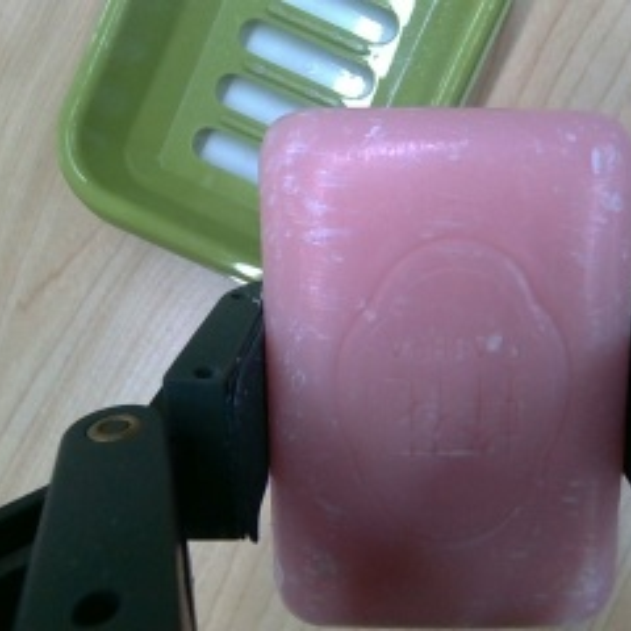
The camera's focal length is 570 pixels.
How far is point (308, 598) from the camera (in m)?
0.076
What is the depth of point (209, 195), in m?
0.169
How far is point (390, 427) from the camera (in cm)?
7.1
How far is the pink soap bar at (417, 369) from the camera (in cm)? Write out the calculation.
Actual size ≈ 4.6 cm
Edge pixels: (269, 369), (627, 369)
Size in the image = 627 − 269 = 358 px
Distance = focal length × actual size / size in the image = 570 × 4.6 / 358 = 7.3 cm
